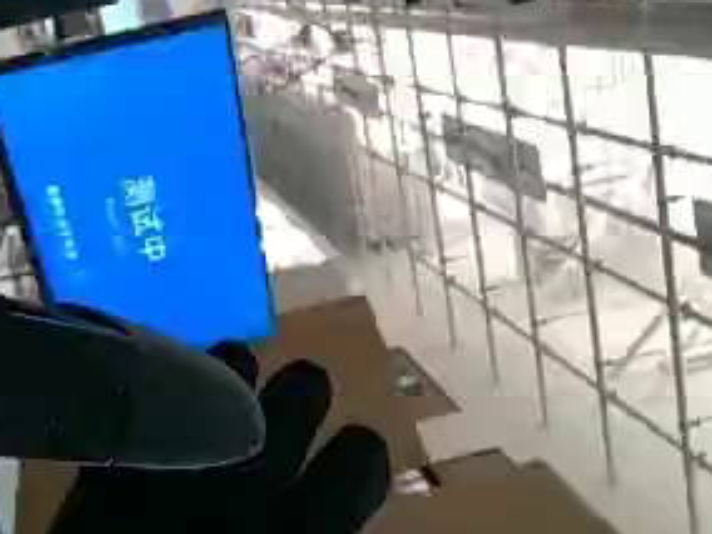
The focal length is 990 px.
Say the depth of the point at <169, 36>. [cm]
Depth: 126.7 centimeters.
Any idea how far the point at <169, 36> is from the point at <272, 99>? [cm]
Approximately 468.9 centimeters.
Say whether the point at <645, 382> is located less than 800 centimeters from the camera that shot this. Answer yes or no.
yes
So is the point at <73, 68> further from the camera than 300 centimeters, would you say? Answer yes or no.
no
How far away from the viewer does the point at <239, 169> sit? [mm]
1401 millimeters or so.
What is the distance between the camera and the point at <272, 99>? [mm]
The depth is 5895 millimeters.
